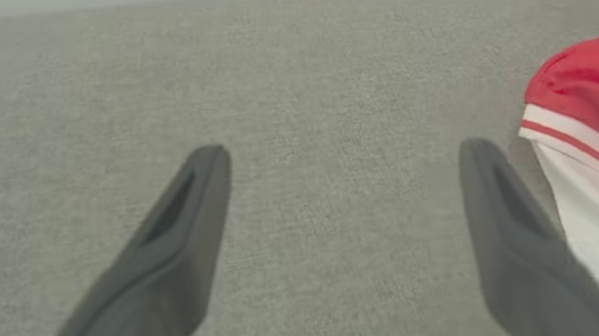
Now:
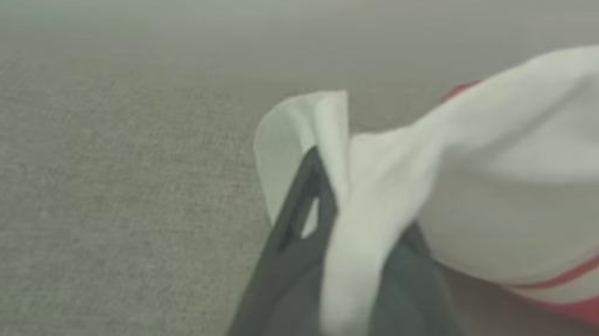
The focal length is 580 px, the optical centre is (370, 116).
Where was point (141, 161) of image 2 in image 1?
out of view
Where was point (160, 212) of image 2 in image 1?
out of view
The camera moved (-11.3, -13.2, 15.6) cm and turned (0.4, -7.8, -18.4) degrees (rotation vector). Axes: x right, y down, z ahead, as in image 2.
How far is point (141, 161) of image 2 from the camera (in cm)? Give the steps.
Same point in image 1: out of view, so can't triangulate
Depth by eye: about 23.1 cm
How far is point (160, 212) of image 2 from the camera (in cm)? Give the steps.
Same point in image 1: out of view, so can't triangulate
Depth by eye: about 21.3 cm
